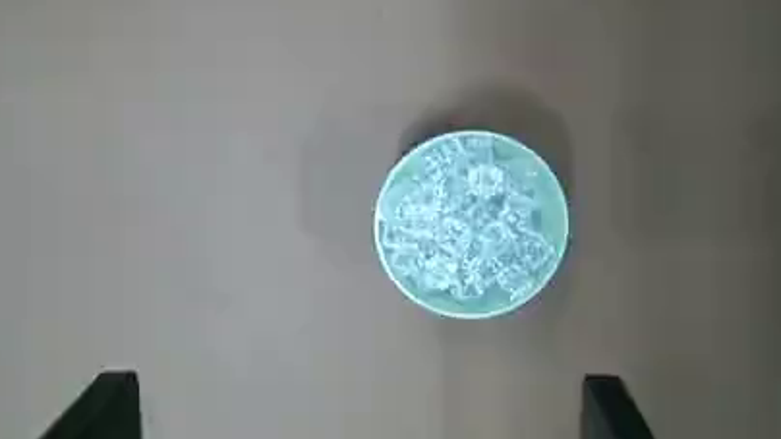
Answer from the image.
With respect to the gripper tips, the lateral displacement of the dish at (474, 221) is 2.0 in to the right.
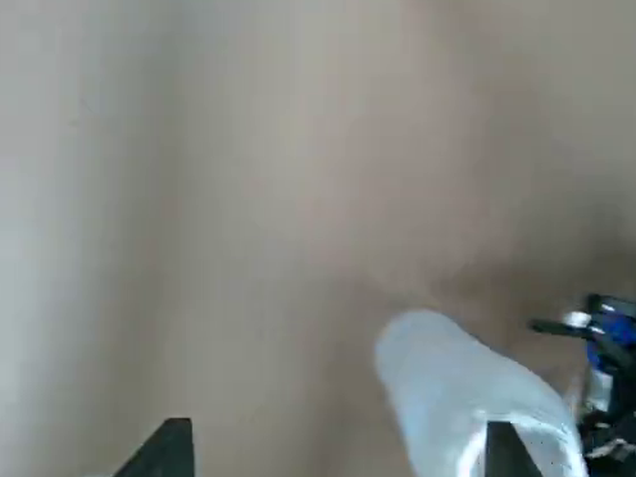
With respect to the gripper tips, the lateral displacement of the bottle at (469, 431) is 2.2 in to the right.
